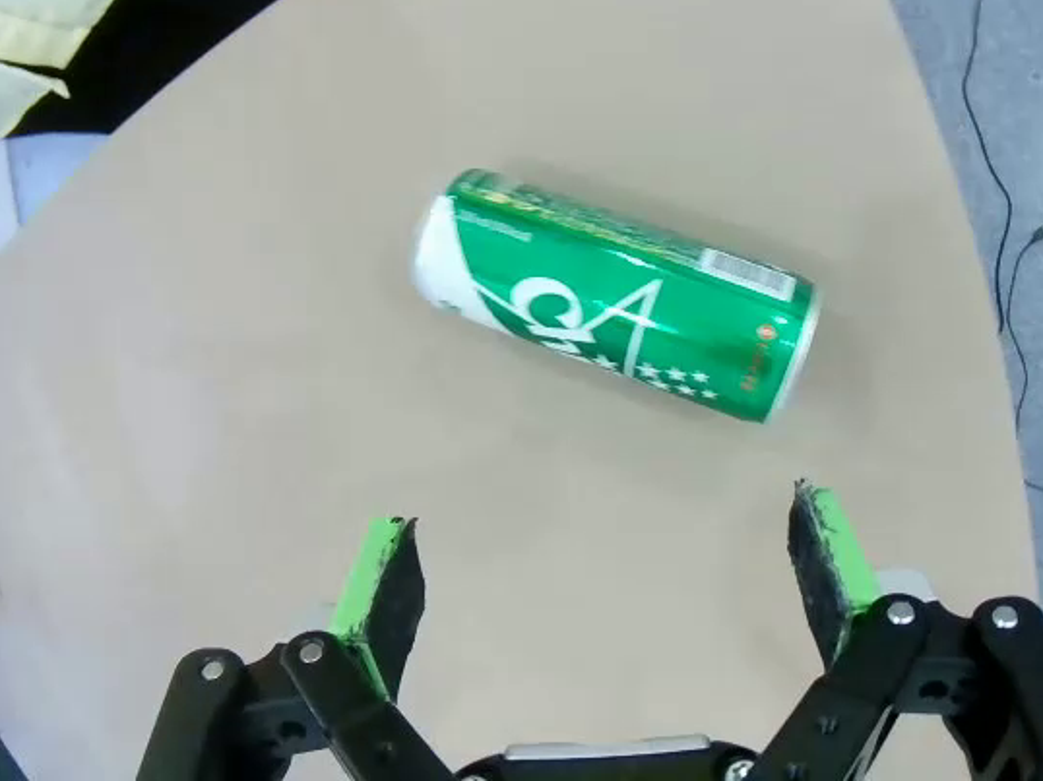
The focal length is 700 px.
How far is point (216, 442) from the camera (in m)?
0.335
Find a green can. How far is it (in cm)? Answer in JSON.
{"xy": [617, 322], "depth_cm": 21.5}
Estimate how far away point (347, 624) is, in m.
0.098
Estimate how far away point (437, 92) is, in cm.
27.6
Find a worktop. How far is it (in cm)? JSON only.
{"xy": [251, 435], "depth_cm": 32.8}
